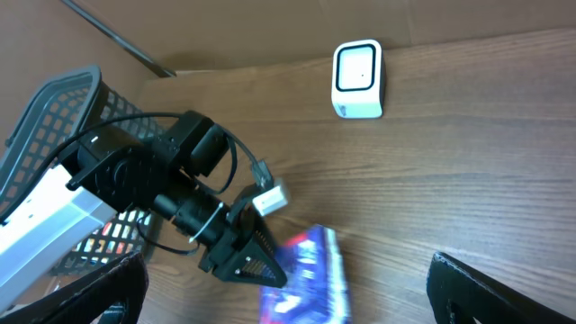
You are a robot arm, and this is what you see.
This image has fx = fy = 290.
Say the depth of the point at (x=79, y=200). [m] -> 0.25 metres
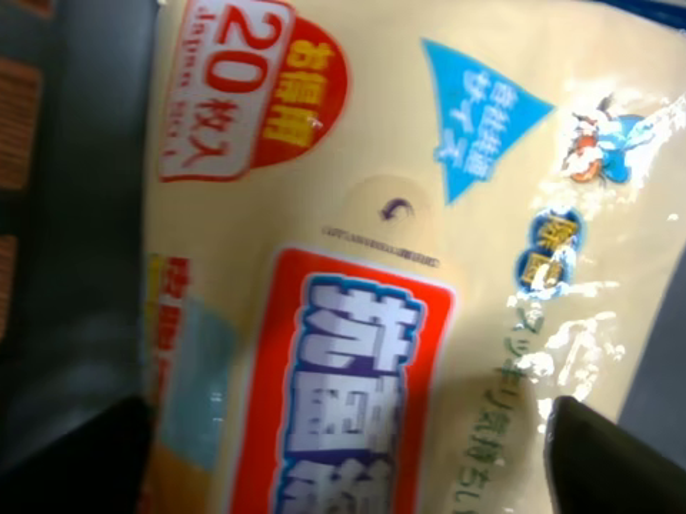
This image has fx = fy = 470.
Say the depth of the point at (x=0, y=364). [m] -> 0.11 metres
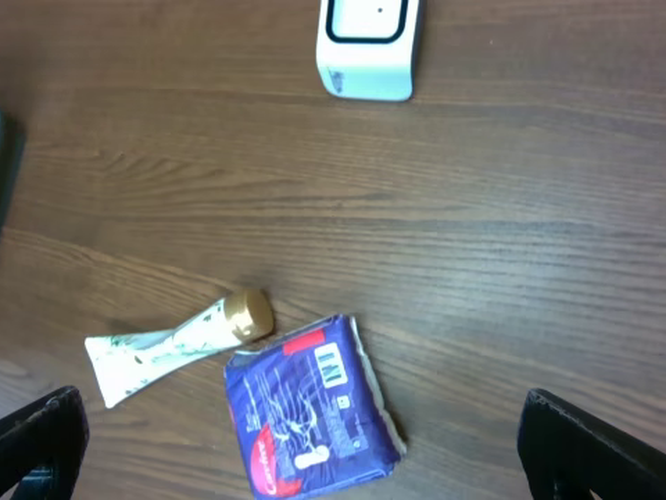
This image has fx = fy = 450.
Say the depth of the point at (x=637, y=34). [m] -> 0.40 metres
